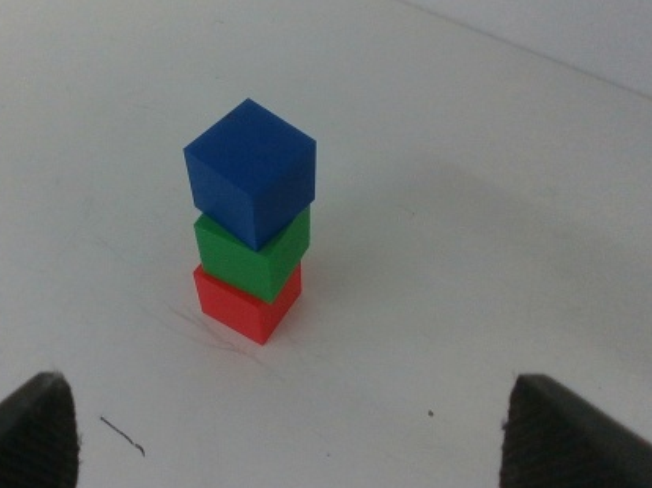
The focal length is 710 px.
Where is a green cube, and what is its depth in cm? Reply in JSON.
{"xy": [244, 268], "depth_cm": 41.7}
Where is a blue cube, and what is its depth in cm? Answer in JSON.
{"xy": [251, 158], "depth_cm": 36.5}
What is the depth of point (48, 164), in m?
0.570
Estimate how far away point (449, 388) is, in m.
0.453
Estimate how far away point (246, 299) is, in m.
0.440
